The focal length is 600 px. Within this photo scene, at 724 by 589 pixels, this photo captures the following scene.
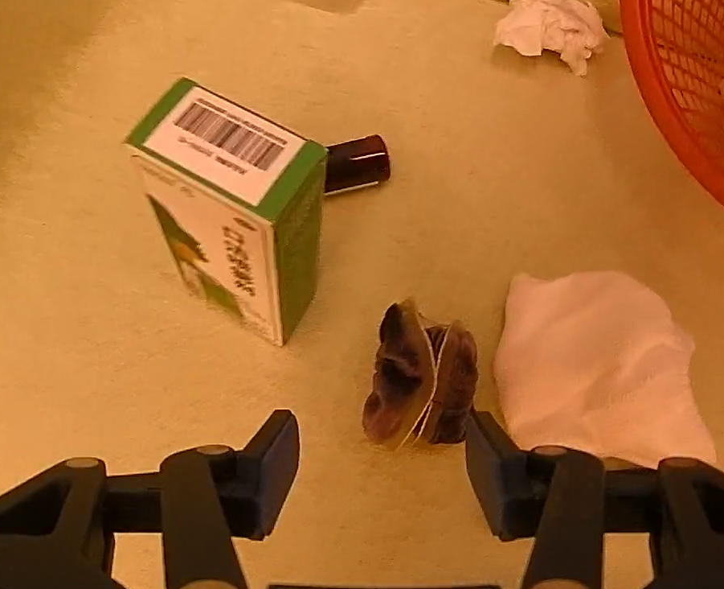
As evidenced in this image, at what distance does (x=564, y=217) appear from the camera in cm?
30.1

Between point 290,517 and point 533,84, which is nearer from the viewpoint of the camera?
point 290,517

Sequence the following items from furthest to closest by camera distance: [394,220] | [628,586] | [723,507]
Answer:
[394,220] → [628,586] → [723,507]

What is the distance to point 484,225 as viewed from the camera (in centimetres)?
29.9

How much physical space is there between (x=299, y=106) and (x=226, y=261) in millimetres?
149

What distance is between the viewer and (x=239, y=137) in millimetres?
175

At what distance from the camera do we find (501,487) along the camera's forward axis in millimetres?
102

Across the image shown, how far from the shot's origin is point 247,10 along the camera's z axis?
1.192 ft

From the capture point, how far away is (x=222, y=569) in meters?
0.068

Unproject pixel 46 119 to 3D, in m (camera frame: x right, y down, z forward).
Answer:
(-0.187, -0.102, 0.312)

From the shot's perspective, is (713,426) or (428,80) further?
(428,80)

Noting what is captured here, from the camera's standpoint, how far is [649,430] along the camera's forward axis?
21.0 cm

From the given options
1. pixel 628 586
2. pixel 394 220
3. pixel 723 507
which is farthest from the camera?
pixel 394 220

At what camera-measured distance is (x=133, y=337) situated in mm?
271

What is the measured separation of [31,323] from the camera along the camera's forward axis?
0.273 metres

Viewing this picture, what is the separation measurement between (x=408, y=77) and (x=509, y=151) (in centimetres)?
7.5

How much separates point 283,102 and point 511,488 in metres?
0.280

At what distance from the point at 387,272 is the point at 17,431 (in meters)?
0.196

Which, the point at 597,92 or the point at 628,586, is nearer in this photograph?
the point at 628,586

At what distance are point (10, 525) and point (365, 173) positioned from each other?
0.792 ft

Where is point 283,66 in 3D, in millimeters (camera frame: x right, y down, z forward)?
(-48, -135, 342)

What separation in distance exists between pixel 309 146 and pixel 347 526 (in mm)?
153

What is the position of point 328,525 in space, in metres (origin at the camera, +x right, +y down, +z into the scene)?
(-0.015, 0.095, 0.238)
